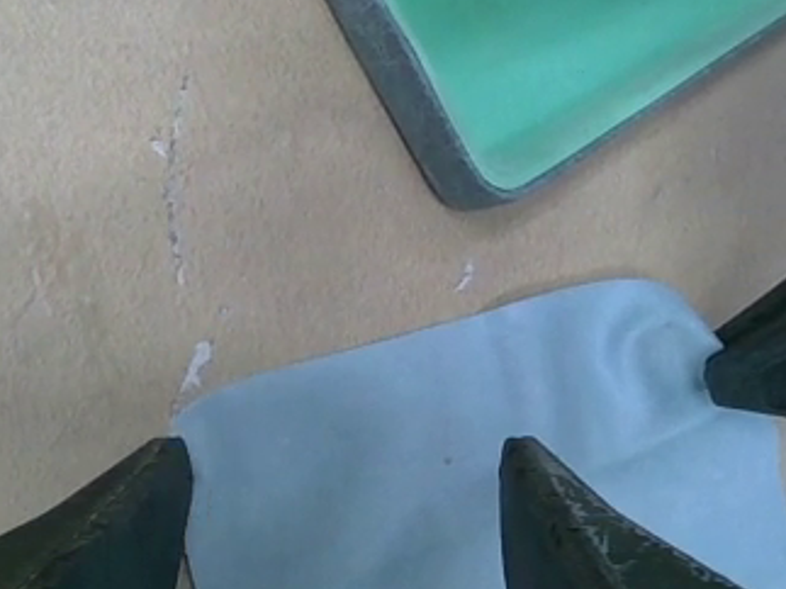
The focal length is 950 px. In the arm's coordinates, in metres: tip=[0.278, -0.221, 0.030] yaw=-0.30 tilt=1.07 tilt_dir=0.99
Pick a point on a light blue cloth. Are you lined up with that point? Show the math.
Light blue cloth: pixel (346, 529)
Going straight down, the gripper lands at: (301, 460)
Error right in the image: about 0.009 m
Error up in the image: about -0.012 m
Image right, in the arm's axes = (cos(yaw), sin(yaw)) = (cos(-0.30), sin(-0.30)) = (0.955, -0.296)
Image up, in the arm's axes = (-sin(yaw), cos(yaw)) = (0.296, 0.955)
Move = error right * image right + error up * image up = 0.009 * (0.955, -0.296) + (-0.012) * (0.296, 0.955) = (0.005, -0.014) m
Target = tip + move = (0.278, -0.221) + (0.005, -0.014) = (0.283, -0.235) m
Length of the move = sqrt(0.005^2 + (-0.014)^2) = 0.015 m
Lined up (within 0.02 m)? 0.015 < 0.02, so yes
